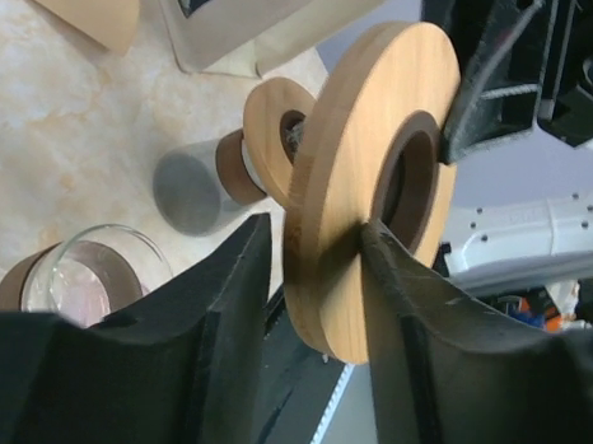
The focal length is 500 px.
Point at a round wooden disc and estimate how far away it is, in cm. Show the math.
Pixel: (377, 115)
Edge pixels: (339, 358), (402, 22)
Apparent size = √((402 − 339)² + (358 − 22)²) = 342 px
Actual size ≈ 10.4 cm
Depth = focal length × actual size ÷ apparent size = 500 × 10.4 ÷ 342 = 15.2 cm
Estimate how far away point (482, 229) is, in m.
0.55
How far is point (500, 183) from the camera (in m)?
0.83
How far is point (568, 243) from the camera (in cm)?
52.7
